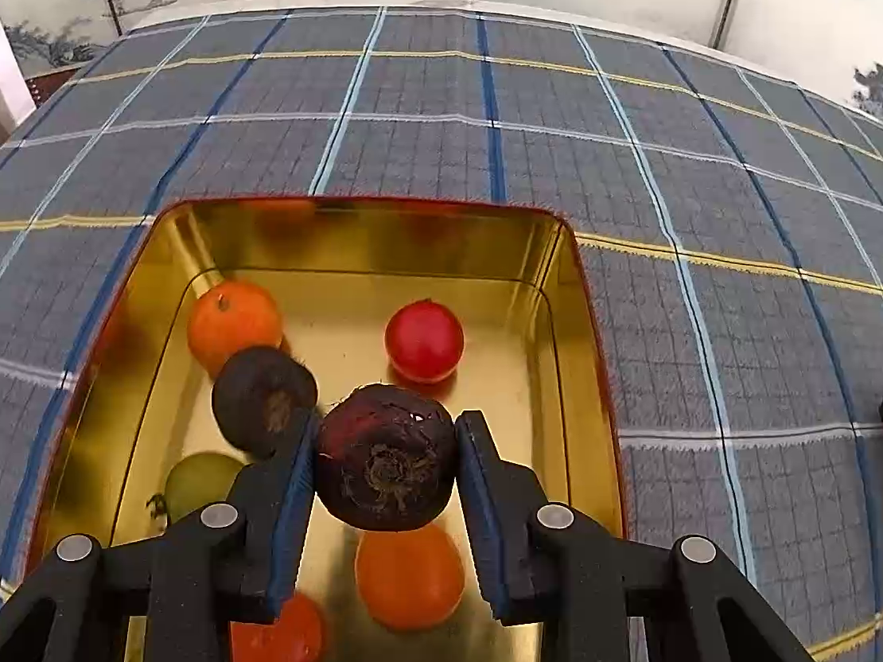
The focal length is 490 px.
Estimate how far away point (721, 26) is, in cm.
65.2
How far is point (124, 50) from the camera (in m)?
0.445
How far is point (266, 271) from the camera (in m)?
0.230
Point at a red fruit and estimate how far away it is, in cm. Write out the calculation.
Position in the image: (423, 332)
Opposite edges: (416, 301), (434, 382)
Size in pixels = √((434 − 416)² + (382 − 301)²) = 83 px
True size ≈ 3.2 cm
Depth = focal length × true size / size in pixels = 490 × 3.2 / 83 = 18.9 cm
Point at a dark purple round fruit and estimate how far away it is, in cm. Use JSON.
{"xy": [264, 394], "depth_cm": 16.3}
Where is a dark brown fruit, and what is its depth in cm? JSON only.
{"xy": [388, 444], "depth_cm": 10.2}
